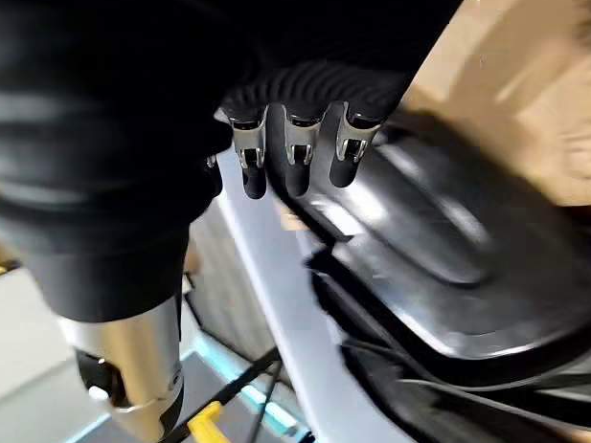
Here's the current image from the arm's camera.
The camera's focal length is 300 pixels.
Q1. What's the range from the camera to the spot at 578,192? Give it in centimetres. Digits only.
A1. 19.1

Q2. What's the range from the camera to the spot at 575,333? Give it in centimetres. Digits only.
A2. 21.0

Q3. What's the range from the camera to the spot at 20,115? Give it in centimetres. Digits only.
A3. 4.2

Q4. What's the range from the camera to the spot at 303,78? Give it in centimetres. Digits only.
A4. 7.2

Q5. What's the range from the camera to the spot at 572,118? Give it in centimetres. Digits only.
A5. 17.9

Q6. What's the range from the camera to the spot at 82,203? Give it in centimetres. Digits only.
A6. 5.1

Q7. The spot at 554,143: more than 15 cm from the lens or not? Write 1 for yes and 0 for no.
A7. 1

